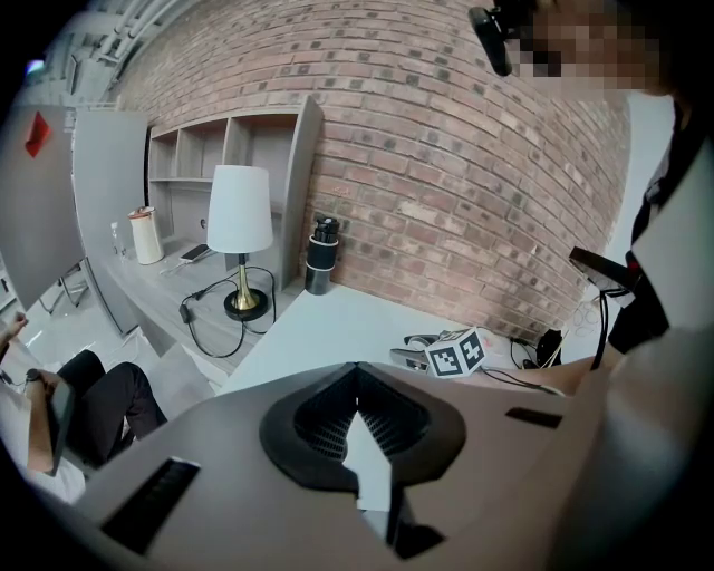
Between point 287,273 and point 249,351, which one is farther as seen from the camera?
point 287,273

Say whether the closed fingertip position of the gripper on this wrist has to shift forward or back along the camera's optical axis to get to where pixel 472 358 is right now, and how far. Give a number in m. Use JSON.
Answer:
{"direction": "forward", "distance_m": 0.127}

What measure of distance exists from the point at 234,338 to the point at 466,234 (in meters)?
0.750

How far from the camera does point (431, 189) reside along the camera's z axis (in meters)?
0.454

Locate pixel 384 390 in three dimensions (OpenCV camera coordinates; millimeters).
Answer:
(16, 57, 79)

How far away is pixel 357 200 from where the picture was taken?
1.687ft

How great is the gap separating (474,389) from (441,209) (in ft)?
1.783

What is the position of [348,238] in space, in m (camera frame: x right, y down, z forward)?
(-0.021, -0.157, 0.579)

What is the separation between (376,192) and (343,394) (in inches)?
21.25

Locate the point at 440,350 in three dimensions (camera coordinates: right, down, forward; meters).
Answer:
(0.148, 0.118, 0.261)

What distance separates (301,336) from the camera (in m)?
0.414

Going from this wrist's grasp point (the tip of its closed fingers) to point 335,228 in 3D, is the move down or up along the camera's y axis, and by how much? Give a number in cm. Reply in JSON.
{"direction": "up", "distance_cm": 21.4}

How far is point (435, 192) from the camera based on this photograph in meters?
0.455

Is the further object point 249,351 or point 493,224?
point 493,224

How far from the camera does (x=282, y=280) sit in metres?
0.556

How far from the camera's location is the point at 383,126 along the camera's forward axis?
1.291ft

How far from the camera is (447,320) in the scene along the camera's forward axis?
64.4 centimetres

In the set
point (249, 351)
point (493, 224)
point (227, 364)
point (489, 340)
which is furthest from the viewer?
point (489, 340)

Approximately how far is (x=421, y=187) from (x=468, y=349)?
46.0cm

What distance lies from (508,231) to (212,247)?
0.847 meters

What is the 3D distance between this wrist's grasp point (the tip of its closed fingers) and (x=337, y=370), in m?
0.023

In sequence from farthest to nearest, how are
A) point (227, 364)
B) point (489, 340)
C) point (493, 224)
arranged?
point (489, 340), point (493, 224), point (227, 364)

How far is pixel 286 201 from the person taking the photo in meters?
0.420

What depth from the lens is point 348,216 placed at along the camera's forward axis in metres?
0.545

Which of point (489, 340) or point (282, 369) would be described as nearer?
point (282, 369)

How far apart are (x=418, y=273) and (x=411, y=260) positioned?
0.060 m

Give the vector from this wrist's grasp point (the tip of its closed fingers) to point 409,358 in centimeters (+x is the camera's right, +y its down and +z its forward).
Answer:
(10.9, 10.7, 21.8)
